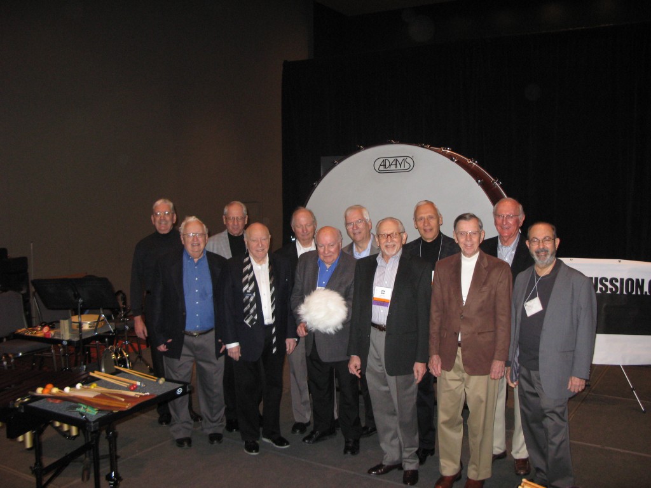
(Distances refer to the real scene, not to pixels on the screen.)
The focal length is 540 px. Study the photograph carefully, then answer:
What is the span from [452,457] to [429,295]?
3.02ft

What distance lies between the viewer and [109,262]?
7.02m

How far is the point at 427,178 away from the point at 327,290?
1.94 meters

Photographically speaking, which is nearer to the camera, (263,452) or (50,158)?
(263,452)

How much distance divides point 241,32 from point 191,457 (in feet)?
24.6

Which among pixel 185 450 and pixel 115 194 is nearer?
pixel 185 450

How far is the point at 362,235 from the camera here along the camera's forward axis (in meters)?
3.95

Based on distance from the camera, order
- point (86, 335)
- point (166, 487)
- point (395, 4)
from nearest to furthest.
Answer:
point (166, 487), point (86, 335), point (395, 4)

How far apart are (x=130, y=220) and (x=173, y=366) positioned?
402 centimetres

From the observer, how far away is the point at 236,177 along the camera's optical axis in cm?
923

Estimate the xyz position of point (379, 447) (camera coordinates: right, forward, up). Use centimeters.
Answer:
(36, 370, -138)

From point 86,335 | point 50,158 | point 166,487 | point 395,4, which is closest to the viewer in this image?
point 166,487

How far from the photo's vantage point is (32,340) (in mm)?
4375

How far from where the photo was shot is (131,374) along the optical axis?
307 cm

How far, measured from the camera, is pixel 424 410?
351 centimetres

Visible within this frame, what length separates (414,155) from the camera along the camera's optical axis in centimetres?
498

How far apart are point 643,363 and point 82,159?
20.7 feet

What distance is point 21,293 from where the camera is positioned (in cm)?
538

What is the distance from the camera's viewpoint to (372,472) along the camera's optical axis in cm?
328

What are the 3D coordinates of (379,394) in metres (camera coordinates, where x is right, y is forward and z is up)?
(0.32, 3.22, -0.89)

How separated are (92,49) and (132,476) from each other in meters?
5.34

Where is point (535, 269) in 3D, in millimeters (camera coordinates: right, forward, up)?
(1152, 2986, -141)

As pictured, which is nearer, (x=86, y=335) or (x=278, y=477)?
(x=278, y=477)
